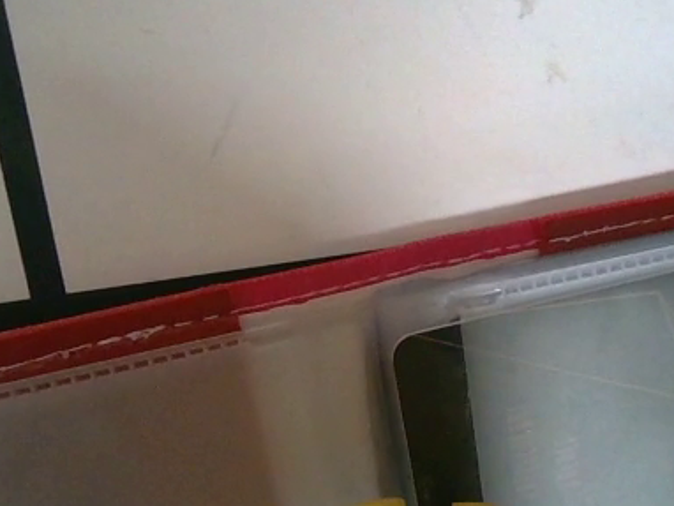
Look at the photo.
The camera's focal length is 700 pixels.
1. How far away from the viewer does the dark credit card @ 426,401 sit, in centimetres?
Depth: 9.5 cm.
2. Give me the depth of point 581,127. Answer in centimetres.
Depth: 9.7 cm.
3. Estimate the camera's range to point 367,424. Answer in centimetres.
The camera is 9.6 cm from point 367,424.
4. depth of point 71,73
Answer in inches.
It's roughly 3.3 in from the lens.
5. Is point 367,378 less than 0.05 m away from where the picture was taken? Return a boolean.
False
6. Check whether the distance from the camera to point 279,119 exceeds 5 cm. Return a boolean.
True
